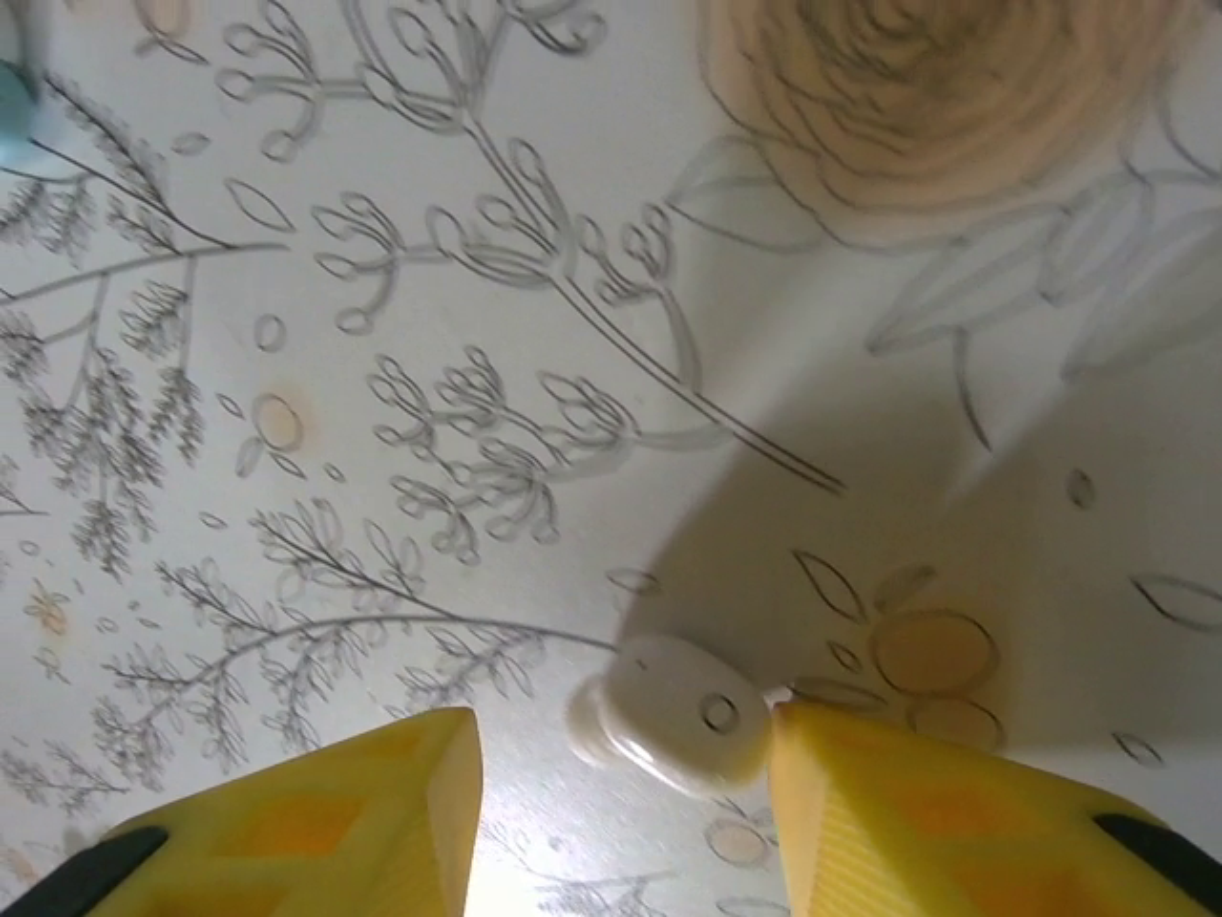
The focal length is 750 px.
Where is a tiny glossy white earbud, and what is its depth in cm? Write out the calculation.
Pixel: (669, 711)
Edges: (653, 776), (696, 646)
Size in the image = sqrt((696 - 653)^2 + (776 - 646)^2) = 137 px
Actual size: about 1.6 cm
Distance from the camera = focal length * actual size / size in the image = 750 * 1.6 / 137 = 8.8 cm
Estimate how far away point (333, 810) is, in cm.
7.1
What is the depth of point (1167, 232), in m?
0.061
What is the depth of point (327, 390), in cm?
10.4
